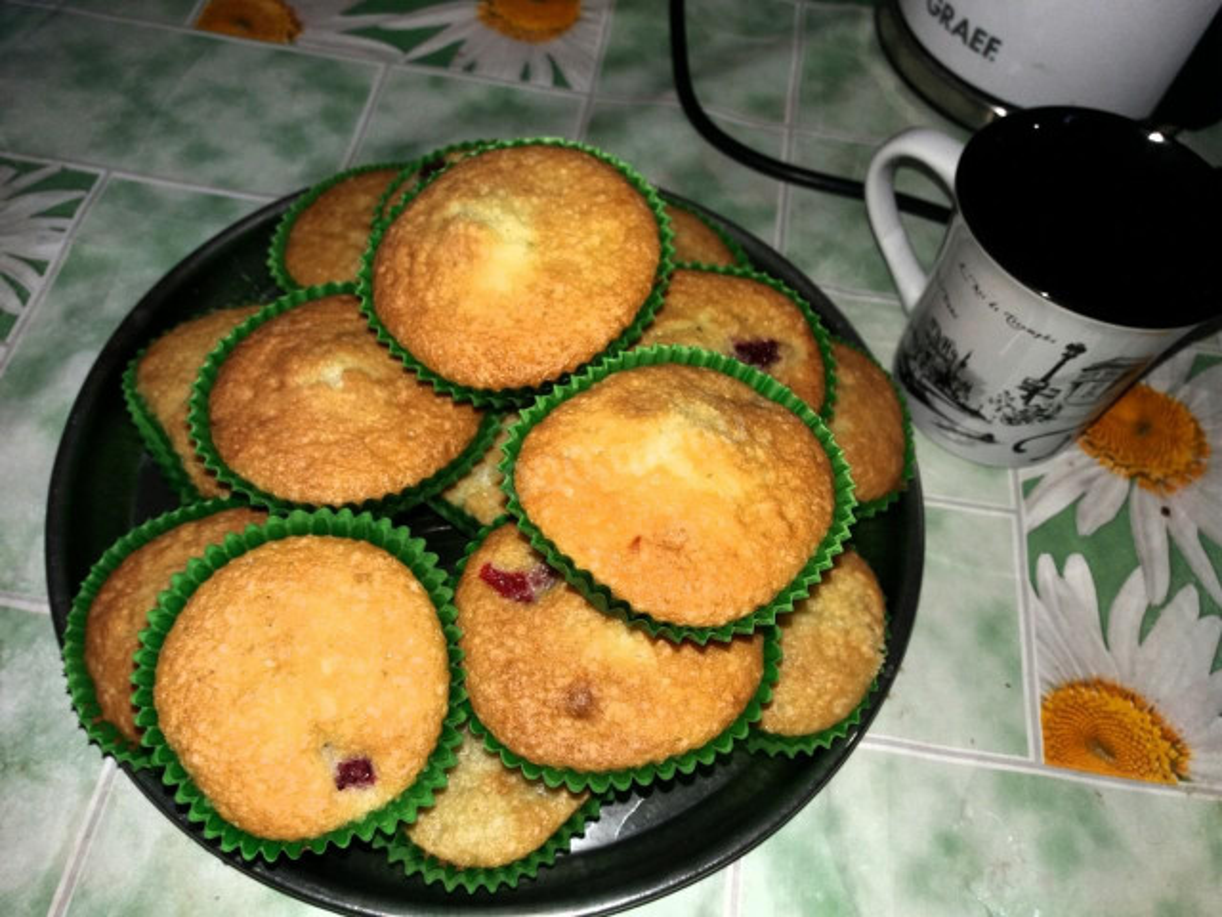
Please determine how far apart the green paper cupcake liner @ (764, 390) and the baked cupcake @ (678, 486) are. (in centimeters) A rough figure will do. 4
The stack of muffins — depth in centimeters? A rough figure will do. 27
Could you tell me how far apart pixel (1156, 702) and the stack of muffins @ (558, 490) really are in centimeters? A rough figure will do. 17
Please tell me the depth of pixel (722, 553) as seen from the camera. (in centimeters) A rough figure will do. 27
